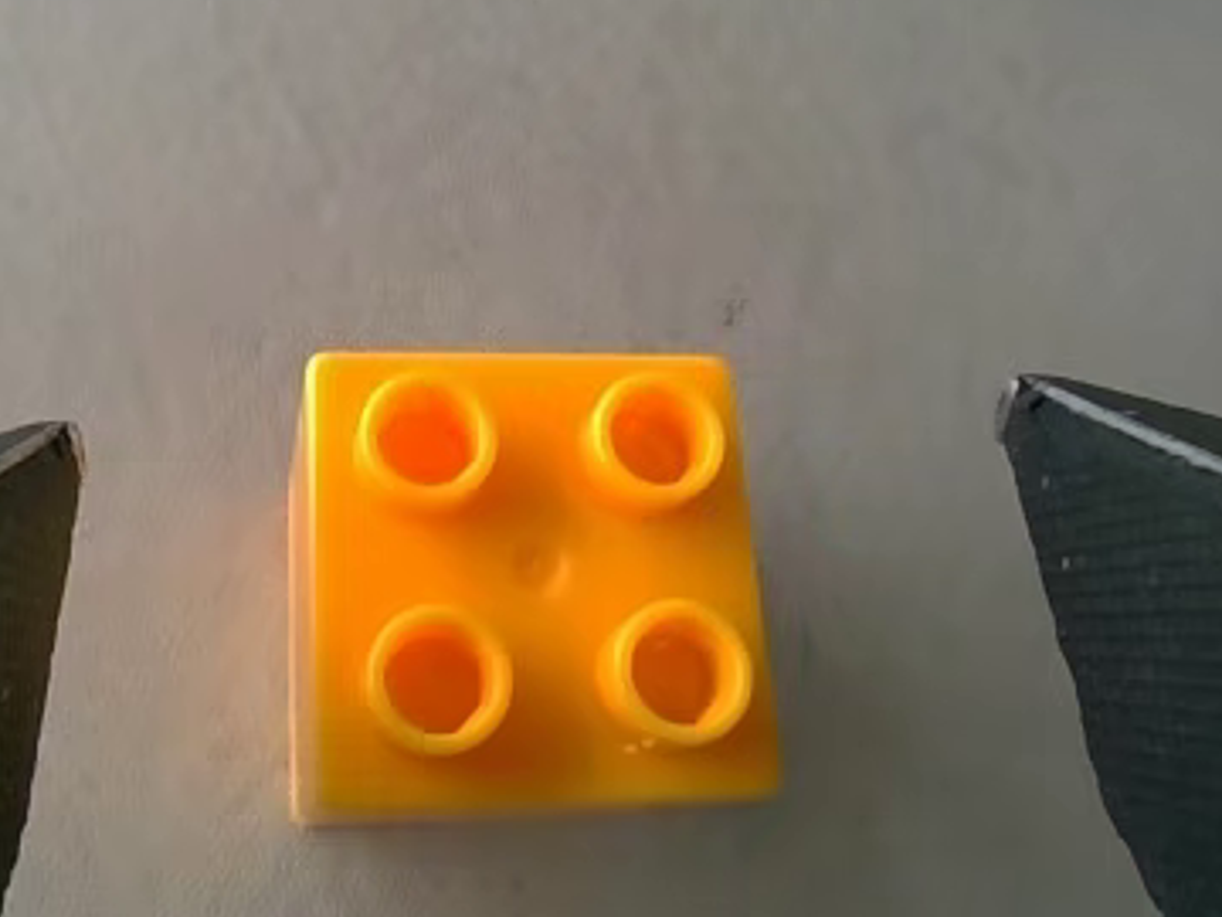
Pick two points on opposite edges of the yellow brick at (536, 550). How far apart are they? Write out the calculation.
True size: about 3.3 cm
Opposite edges: (536, 354), (536, 813)
Size in pixels = 813 - 354 = 459 px
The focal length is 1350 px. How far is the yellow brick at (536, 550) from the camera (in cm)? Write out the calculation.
Distance from the camera = focal length * true size / size in pixels = 1350 * 3.3 / 459 = 9.7 cm
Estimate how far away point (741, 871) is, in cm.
11.8
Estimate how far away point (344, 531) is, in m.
0.10
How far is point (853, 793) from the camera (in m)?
0.12
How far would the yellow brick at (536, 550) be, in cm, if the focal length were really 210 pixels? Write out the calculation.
Distance from the camera = focal length * true size / size in pixels = 210 * 3.3 / 459 = 1.5 cm
